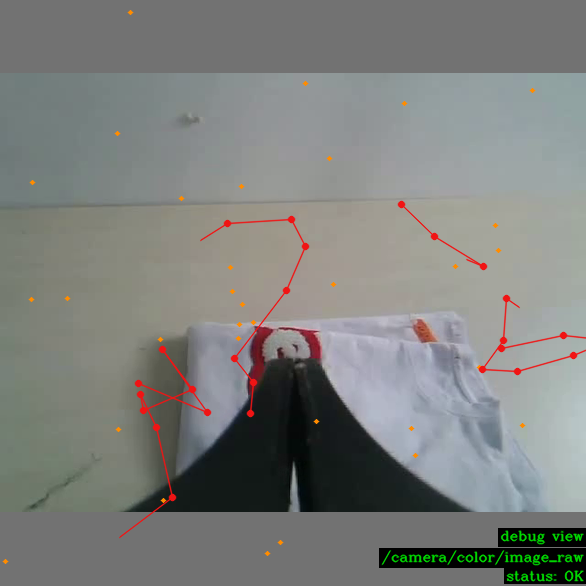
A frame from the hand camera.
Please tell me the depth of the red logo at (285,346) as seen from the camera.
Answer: approx. 427 mm
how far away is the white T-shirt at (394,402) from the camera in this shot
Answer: approx. 434 mm
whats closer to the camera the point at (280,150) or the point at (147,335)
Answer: the point at (147,335)
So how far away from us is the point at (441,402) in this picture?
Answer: approx. 442 mm
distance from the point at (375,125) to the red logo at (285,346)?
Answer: approx. 335 mm
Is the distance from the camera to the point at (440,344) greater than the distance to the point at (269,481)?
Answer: yep
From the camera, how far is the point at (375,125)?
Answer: approx. 597 mm
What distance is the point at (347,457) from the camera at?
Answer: approx. 73 mm
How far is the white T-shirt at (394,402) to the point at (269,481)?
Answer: approx. 394 mm
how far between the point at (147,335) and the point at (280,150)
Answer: approx. 290 mm
